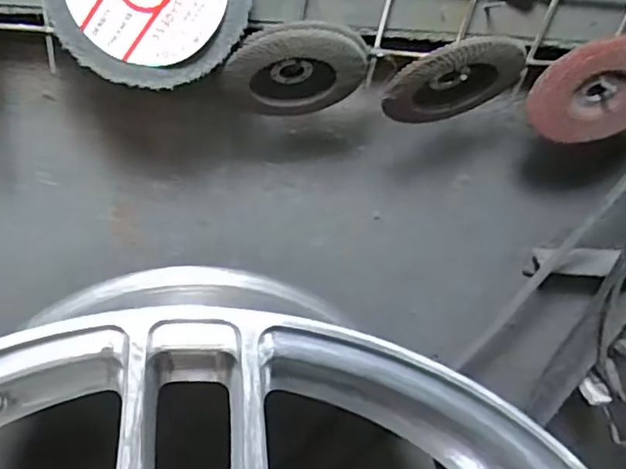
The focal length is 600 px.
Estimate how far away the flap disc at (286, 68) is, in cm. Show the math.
Endpoints: (222, 68), (368, 68)
Real span: about 9.5 cm
Span in pixels = 368 - 222 = 146 px
Depth = focal length * real span / span in pixels = 600 * 9.5 / 146 = 39.0 cm
